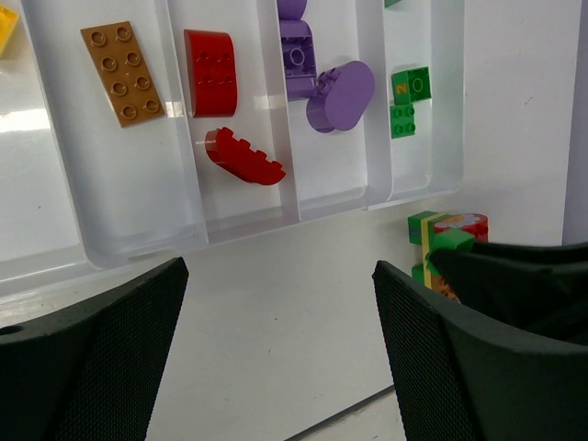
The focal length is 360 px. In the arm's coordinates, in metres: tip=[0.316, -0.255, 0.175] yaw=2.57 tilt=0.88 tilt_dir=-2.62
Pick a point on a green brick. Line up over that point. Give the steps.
Green brick: pixel (401, 114)
Going straight down, the gripper lands at: (188, 222)
Offset right in the image ≈ 0.202 m
Offset up in the image ≈ 0.099 m
Image right, in the arm's axes = (cos(yaw), sin(yaw)) = (cos(2.57), sin(2.57)) = (-0.841, 0.541)
Image up, in the arm's axes = (-sin(yaw), cos(yaw)) = (-0.541, -0.841)
Move = offset right × image right + offset up × image up = 0.202 × (-0.841, 0.541) + 0.099 × (-0.541, -0.841) = (-0.223, 0.026) m
Goal = tip + move = (0.316, -0.255) + (-0.223, 0.026) = (0.093, -0.229) m
Distance to move = √((-0.223)² + 0.026²) = 0.225 m
Already lined up (within 0.02 m)? 0.225 ≥ 0.02, so no
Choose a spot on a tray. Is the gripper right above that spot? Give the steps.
Tray: pixel (140, 188)
Going straight down, the gripper lands at: (188, 222)
Offset right in the image ≈ -0.035 m
Offset up in the image ≈ 0.027 m
Image right, in the arm's axes = (cos(yaw), sin(yaw)) = (cos(2.57), sin(2.57)) = (-0.841, 0.541)
Image up, in the arm's axes = (-sin(yaw), cos(yaw)) = (-0.541, -0.841)
Move = offset right × image right + offset up × image up = -0.035 × (-0.841, 0.541) + 0.027 × (-0.541, -0.841) = (0.015, -0.042) m
Goal = tip + move = (0.316, -0.255) + (0.015, -0.042) = (0.331, -0.297) m
Distance to move = √(0.015² + (-0.042)²) = 0.045 m
Lined up (within 0.02 m)? 0.045 ≥ 0.02, so no
